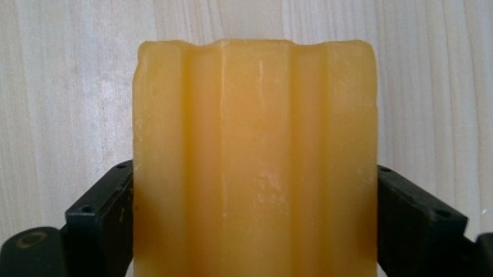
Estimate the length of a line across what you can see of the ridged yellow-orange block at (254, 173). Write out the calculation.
Actual size: about 6.7 cm
Edge pixels: (134, 173), (376, 173)
Size in the image = 376 - 134 = 242 px
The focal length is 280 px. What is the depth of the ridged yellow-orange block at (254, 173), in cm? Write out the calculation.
Distance = focal length * actual size / size in the image = 280 * 6.7 / 242 = 7.8 cm
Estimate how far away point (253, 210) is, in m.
0.07
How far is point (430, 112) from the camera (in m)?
0.16
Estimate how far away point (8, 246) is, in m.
0.06
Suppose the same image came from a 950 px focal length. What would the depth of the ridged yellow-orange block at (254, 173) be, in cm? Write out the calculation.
Distance = focal length * actual size / size in the image = 950 * 6.7 / 242 = 26.3 cm
